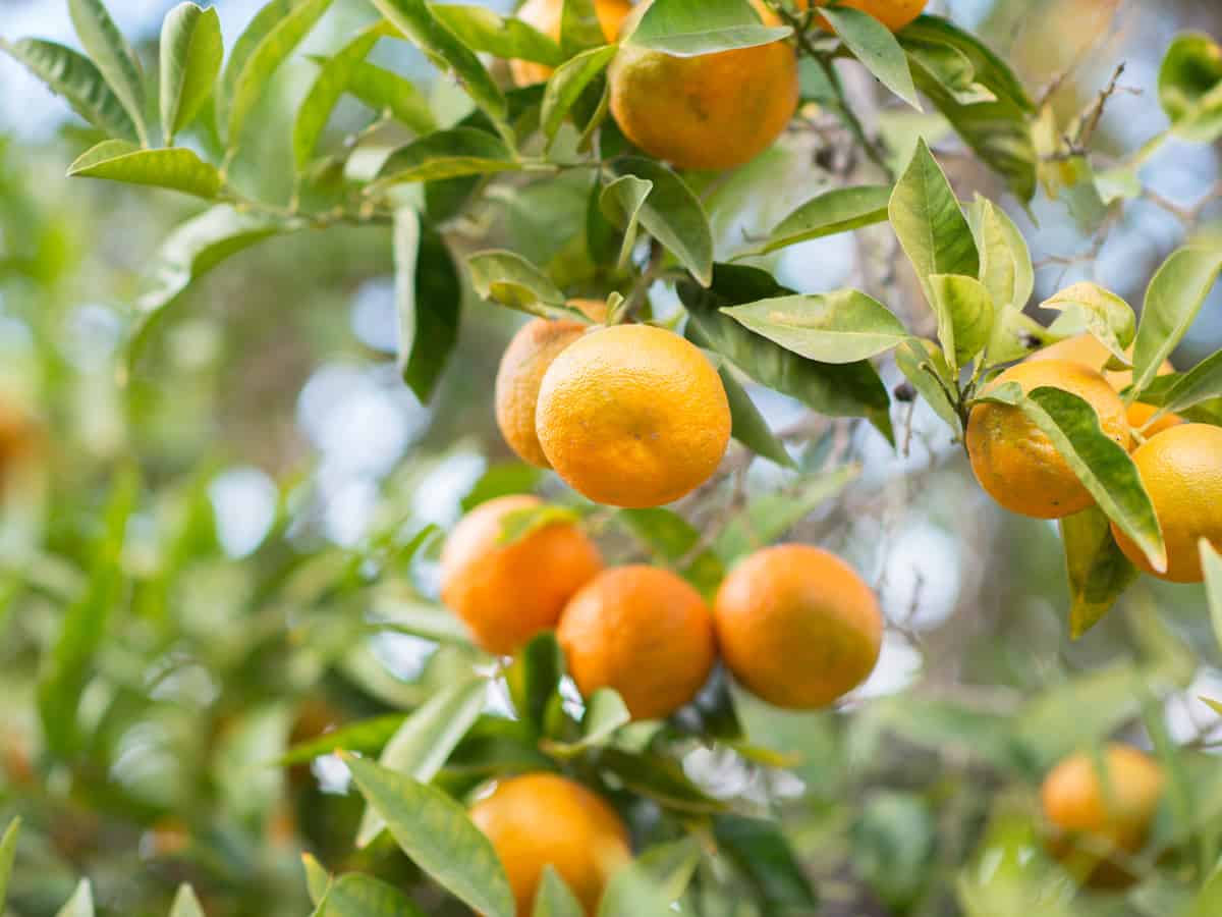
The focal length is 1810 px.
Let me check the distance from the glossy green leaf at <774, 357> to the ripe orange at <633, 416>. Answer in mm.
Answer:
87 mm
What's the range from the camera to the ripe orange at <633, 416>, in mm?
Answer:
599 mm
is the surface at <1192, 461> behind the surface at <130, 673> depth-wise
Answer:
no
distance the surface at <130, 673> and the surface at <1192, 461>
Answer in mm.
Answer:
619 mm
